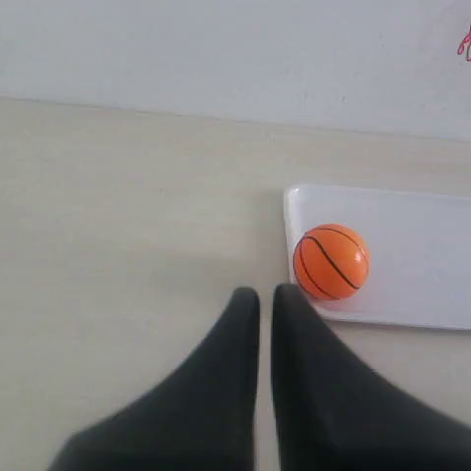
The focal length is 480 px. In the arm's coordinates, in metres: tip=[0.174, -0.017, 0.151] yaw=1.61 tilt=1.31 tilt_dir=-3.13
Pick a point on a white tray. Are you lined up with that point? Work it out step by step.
White tray: pixel (464, 266)
Where the gripper would land if it went straight down: below the image
Gap right in the image ≈ 0.205 m
Gap up in the image ≈ 0.257 m
Image right, in the arm's axes = (cos(yaw), sin(yaw)) = (cos(1.61), sin(1.61)) = (-0.039, 0.999)
Image up, in the arm's axes = (-sin(yaw), cos(yaw)) = (-0.999, -0.039)
Move = gap right × image right + gap up × image up = 0.205 × (-0.039, 0.999) + 0.257 × (-0.999, -0.039) = (-0.265, 0.195) m
Goal = tip + move = (0.174, -0.017) + (-0.265, 0.195) = (-0.091, 0.178) m
Length of the move = √((-0.265)² + 0.195²) = 0.329 m
Lined up (within 0.02 m)? 0.329 ≥ 0.02, so no
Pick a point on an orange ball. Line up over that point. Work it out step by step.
Orange ball: pixel (332, 261)
Where the gripper would land if it went straight down: below the image
Gap right in the image ≈ 0.064 m
Gap up in the image ≈ 0.189 m
Image right, in the arm's axes = (cos(yaw), sin(yaw)) = (cos(1.61), sin(1.61)) = (-0.039, 0.999)
Image up, in the arm's axes = (-sin(yaw), cos(yaw)) = (-0.999, -0.039)
Move = gap right × image right + gap up × image up = 0.064 × (-0.039, 0.999) + 0.189 × (-0.999, -0.039) = (-0.191, 0.057) m
Goal = tip + move = (0.174, -0.017) + (-0.191, 0.057) = (-0.017, 0.040) m
Length of the move = √((-0.191)² + 0.057²) = 0.199 m
Lined up before moving (within 0.02 m)? 0.199 ≥ 0.02, so no
